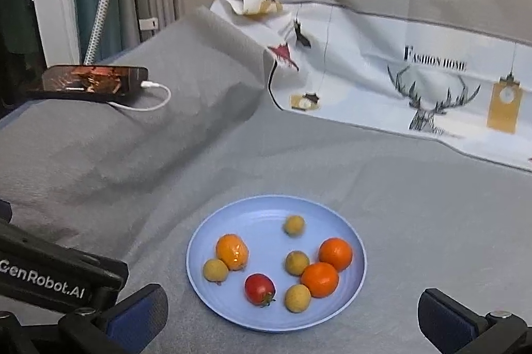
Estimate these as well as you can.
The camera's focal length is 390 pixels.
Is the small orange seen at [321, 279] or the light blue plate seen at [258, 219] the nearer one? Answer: the small orange
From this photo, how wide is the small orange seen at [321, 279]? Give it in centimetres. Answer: 3.3 centimetres
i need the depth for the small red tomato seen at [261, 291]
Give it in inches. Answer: 14.7 inches
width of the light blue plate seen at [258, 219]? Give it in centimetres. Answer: 19.2 centimetres
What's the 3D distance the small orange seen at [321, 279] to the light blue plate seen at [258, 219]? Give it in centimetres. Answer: 12.7 centimetres
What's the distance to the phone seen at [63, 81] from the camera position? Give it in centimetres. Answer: 41.1 centimetres
